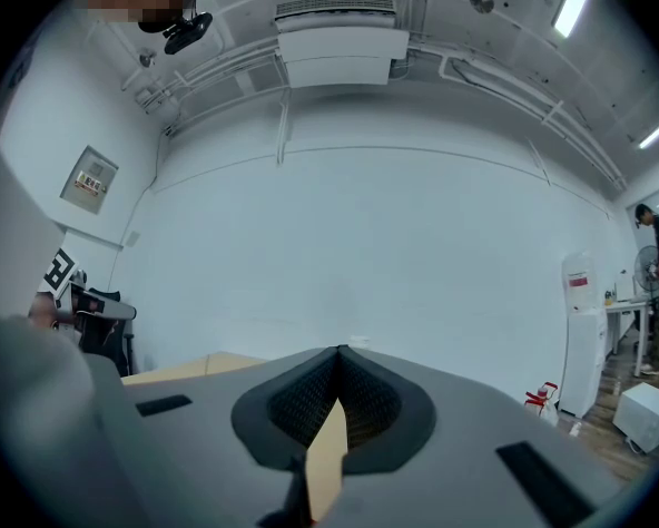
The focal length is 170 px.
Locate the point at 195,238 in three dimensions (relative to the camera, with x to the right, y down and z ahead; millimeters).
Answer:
(-986, -184, 1058)

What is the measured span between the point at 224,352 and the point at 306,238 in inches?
32.43

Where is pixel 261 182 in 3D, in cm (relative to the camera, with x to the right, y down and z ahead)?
(-48.5, -57.4, 108.2)

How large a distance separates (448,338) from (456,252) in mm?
484

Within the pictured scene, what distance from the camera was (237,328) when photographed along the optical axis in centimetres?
87.8

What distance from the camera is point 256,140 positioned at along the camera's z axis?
47.17 inches

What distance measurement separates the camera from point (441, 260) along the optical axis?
82.6cm

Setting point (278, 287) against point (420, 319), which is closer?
point (420, 319)

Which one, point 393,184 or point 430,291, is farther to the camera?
point 393,184

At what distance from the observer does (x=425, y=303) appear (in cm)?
78.7

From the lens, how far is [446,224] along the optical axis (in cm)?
86.5

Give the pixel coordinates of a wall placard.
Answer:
(86, 181)

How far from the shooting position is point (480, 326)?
28.06 inches

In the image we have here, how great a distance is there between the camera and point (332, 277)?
87.8cm

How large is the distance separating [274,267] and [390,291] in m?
0.640

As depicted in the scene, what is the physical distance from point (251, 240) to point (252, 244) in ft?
0.105

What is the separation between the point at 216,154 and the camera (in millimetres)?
1244
